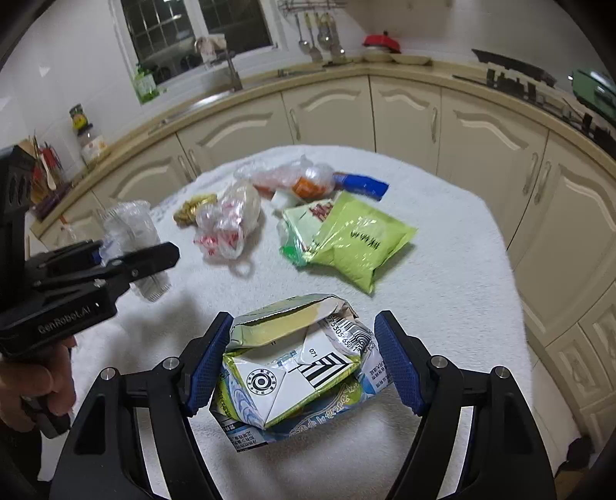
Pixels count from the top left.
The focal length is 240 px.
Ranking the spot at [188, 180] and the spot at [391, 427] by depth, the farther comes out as the spot at [188, 180].
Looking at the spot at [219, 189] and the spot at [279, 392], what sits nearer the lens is the spot at [279, 392].
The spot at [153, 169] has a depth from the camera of 28.0 inches.
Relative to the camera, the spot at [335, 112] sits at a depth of 34.1 inches.
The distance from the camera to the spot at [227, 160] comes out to 32.6 inches.
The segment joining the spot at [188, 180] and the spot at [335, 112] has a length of 25.9 inches.
